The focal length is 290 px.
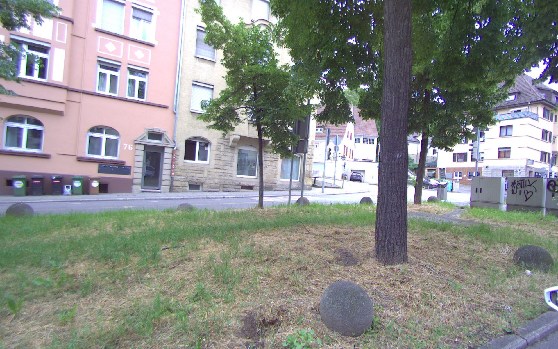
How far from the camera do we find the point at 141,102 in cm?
1591

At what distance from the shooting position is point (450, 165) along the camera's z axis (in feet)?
165

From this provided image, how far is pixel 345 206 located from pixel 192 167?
36.9 feet

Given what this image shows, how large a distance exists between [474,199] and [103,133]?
18445 mm

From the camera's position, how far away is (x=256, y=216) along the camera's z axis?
6804 millimetres

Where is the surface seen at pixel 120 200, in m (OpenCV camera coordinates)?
(-6.79, 0.97, 12.07)

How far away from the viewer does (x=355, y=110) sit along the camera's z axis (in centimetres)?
609

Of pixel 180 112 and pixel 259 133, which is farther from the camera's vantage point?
pixel 180 112

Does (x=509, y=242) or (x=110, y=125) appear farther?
(x=110, y=125)

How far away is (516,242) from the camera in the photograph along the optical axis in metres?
5.41

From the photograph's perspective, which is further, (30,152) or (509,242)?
(30,152)

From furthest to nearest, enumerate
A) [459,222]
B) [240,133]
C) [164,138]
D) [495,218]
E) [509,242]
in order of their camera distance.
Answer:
[240,133], [164,138], [495,218], [459,222], [509,242]

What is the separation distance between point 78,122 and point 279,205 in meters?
12.0

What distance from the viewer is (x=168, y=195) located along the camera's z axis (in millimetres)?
14458

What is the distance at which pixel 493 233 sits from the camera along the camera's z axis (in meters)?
5.85

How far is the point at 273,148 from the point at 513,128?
45651 millimetres

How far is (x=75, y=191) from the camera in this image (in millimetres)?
14015

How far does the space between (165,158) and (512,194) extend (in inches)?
663

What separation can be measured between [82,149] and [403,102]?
15883 millimetres

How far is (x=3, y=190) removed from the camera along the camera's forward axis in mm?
13085

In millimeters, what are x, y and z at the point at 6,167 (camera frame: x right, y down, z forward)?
(-12604, -382, 13142)

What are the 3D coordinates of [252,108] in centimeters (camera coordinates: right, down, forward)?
(-82, -183, 804)

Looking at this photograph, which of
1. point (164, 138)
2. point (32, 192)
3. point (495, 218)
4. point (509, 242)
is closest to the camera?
point (509, 242)
